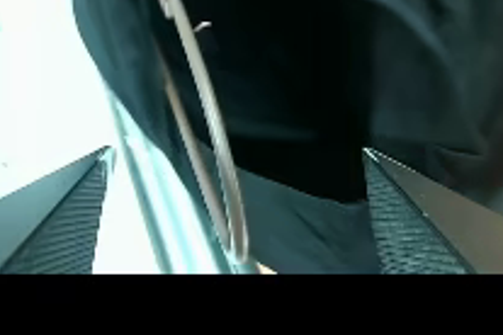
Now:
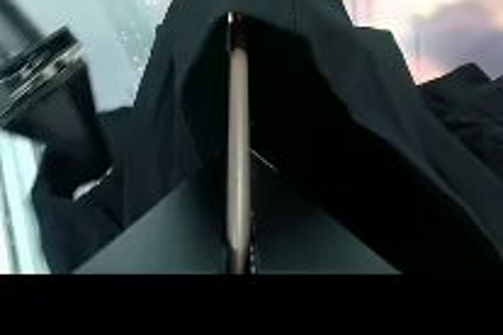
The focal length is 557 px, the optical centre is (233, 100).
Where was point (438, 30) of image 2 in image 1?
out of view
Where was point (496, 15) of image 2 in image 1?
out of view
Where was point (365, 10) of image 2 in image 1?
out of view
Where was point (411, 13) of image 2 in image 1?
out of view
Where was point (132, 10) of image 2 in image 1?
out of view
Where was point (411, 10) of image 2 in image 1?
out of view
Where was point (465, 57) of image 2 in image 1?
out of view
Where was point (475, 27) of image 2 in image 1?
out of view
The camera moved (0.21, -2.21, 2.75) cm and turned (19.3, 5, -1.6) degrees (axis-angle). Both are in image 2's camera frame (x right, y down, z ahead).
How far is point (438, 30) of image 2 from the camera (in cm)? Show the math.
Same point in image 1: out of view, so can't triangulate
Estimated depth ≈ 63.1 cm
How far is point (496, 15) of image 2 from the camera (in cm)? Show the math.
Same point in image 1: out of view, so can't triangulate
Estimated depth ≈ 62.6 cm
